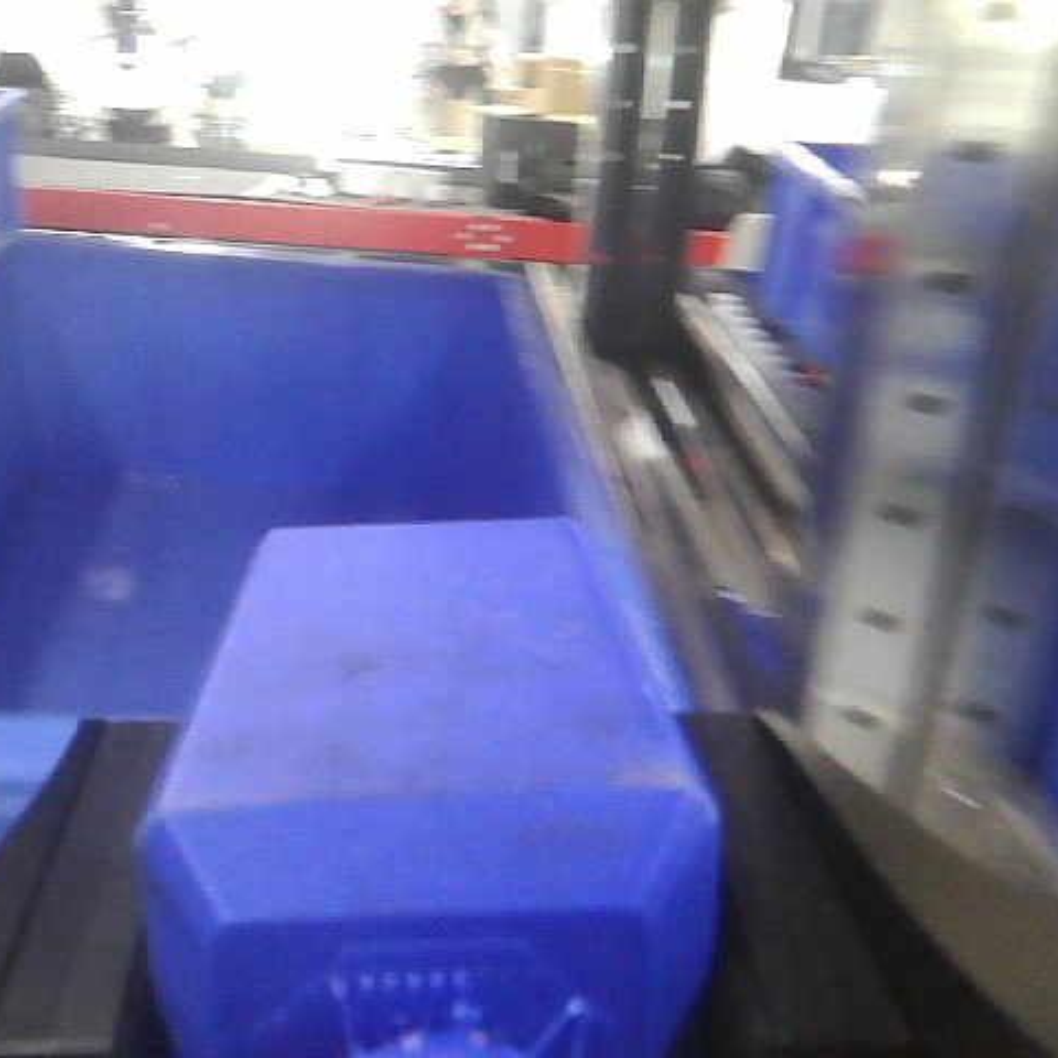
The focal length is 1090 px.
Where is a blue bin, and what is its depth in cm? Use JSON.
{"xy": [433, 827], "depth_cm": 7.2}
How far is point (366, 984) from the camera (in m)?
0.067
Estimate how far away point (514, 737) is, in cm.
8.0
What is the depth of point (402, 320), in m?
0.729
